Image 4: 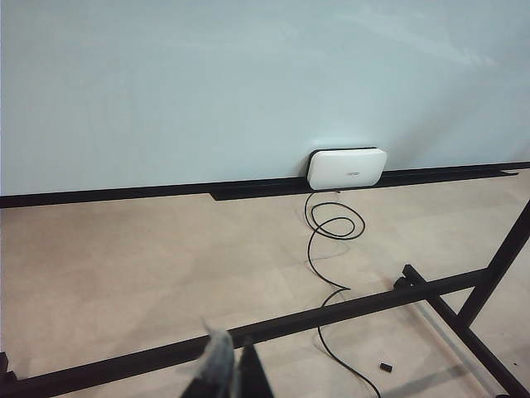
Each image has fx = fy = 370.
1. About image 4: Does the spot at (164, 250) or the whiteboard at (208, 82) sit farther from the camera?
the spot at (164, 250)
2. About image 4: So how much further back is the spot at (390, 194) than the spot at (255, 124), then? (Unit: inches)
57.9 inches
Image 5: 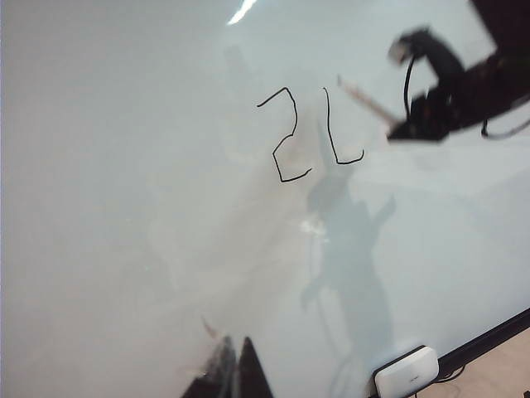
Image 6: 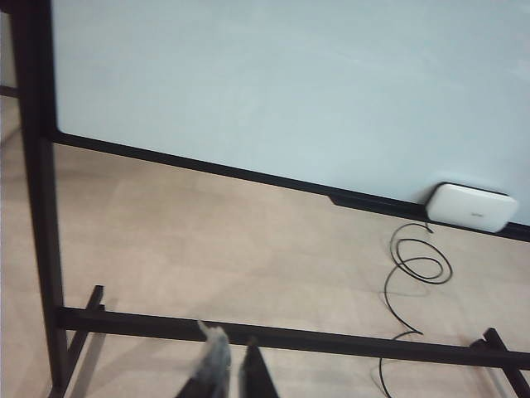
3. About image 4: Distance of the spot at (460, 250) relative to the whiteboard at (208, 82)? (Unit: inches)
60.6 inches
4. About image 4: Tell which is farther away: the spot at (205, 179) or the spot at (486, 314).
the spot at (486, 314)
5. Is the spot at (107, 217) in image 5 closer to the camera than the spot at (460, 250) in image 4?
yep
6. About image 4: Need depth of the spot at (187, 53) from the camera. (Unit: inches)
16.8 inches
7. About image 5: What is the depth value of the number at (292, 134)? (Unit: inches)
22.7 inches
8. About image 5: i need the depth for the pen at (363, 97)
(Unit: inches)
24.0 inches
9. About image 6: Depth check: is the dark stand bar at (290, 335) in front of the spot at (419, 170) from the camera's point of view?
nope
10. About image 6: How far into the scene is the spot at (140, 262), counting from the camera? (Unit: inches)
49.3 inches
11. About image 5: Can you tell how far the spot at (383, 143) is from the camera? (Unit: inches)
24.9 inches
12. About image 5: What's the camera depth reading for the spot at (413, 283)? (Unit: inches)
27.2 inches
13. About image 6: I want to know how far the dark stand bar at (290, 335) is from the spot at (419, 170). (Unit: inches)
17.1 inches
